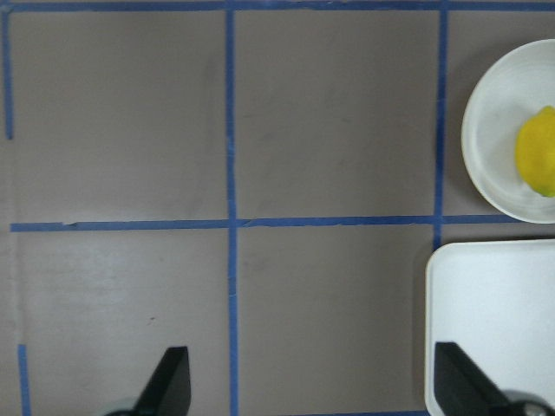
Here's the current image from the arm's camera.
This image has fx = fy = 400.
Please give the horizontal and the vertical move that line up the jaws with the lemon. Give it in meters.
About 0.248 meters to the right and 0.090 meters up.
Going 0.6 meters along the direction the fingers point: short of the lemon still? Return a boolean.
false
